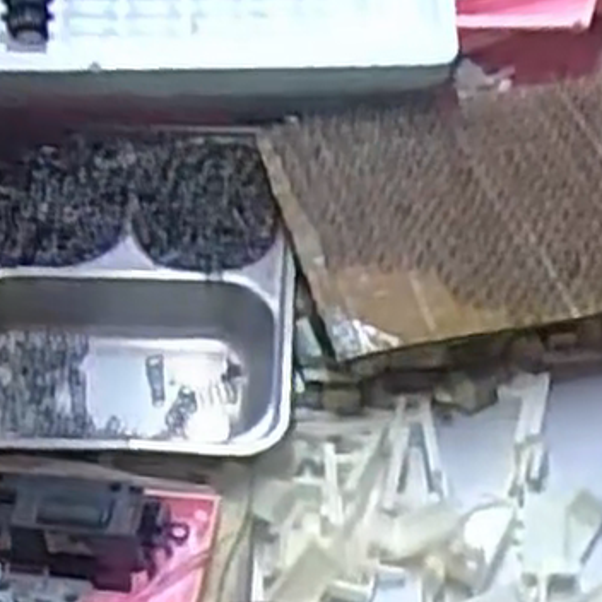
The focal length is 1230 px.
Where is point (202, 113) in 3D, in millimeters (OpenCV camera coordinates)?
(-53, -100, 654)

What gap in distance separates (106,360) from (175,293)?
4.8 centimetres

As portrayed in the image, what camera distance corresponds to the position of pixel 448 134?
643 millimetres

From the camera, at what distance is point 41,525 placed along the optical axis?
46.1 cm

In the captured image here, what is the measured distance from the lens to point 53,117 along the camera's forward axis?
2.127 feet

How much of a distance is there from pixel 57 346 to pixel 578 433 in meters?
0.25

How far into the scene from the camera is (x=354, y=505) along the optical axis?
530 mm

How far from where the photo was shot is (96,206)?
0.62 m

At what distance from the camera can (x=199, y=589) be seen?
0.47 meters

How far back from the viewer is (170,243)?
2.007 feet

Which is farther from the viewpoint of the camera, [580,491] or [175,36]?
[175,36]

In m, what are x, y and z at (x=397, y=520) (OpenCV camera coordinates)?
(0.041, 0.095, 0.532)

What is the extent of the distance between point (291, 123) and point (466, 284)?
14.2 cm

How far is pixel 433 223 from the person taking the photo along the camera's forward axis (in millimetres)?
598

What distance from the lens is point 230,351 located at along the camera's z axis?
59.8 centimetres

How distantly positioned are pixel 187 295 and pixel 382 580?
17.0 centimetres

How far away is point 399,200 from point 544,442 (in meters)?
0.14

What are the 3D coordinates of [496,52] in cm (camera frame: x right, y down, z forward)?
(11.8, -15.1, 74.6)

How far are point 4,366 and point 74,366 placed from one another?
0.03 metres
